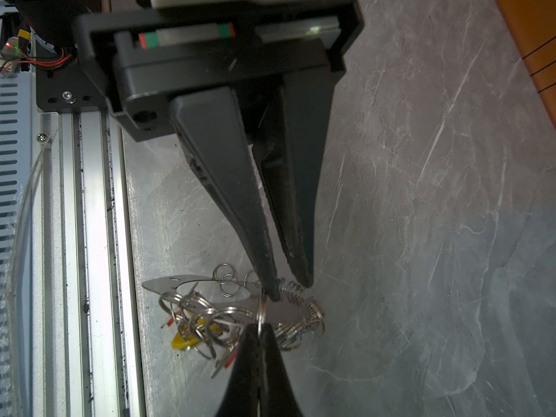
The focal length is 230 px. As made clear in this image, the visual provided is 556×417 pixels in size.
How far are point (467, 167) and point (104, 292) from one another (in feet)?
1.686

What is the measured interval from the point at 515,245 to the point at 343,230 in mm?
275

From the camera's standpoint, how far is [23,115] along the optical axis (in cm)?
23.7

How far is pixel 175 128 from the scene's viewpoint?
2.99 inches

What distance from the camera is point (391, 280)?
31.3cm

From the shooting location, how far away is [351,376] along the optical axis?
27.6 centimetres

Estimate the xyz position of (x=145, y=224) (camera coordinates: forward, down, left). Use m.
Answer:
(0.249, 0.017, 0.148)

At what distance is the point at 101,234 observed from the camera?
23.8cm

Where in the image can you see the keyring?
(260, 310)

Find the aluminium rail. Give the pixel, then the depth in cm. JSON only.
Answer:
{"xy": [95, 216], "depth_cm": 23.9}

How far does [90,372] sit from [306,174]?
27.8 centimetres

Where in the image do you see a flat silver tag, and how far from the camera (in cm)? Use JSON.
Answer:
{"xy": [164, 285], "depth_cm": 24.3}

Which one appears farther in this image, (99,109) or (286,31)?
(99,109)

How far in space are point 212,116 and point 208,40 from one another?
0.93 inches

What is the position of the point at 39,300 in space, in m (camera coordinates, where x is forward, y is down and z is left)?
(0.212, 0.084, 0.233)

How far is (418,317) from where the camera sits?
313 mm

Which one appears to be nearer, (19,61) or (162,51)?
(162,51)

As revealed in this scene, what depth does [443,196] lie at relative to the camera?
36.2 cm

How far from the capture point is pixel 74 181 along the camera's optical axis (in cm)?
23.9

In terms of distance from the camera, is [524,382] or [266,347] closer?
[266,347]
